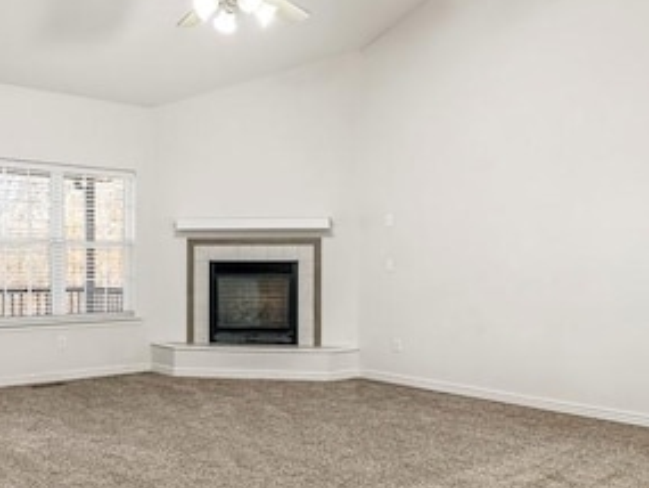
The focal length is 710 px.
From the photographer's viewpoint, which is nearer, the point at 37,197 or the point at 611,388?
the point at 611,388

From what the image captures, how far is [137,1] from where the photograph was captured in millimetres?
5027

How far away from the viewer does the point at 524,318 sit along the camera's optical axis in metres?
5.67

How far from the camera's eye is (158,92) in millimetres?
6727

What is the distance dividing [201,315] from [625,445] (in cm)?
386

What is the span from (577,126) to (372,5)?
1.90 metres

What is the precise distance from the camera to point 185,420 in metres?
4.70

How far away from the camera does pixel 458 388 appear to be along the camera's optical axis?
19.7 ft

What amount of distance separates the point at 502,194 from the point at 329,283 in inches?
71.4

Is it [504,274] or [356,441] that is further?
[504,274]

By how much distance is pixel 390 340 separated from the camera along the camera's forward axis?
21.4ft

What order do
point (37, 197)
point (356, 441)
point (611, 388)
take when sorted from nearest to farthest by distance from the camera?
point (356, 441) < point (611, 388) < point (37, 197)

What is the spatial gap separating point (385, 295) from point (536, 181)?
1.65 meters

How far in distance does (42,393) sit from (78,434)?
1.55 m

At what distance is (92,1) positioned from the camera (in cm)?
488

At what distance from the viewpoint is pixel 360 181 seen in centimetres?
681

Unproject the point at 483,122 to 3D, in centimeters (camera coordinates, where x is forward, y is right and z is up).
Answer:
(598, 122, 95)

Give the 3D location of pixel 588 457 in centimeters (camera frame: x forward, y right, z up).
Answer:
(417, 143, -118)

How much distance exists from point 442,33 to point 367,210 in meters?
1.63

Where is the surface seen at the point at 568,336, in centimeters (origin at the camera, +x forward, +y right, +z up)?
(545, 171, -67)

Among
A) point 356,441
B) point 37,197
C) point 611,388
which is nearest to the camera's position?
point 356,441

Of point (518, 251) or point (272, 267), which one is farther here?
point (272, 267)

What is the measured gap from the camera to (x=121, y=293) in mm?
6892
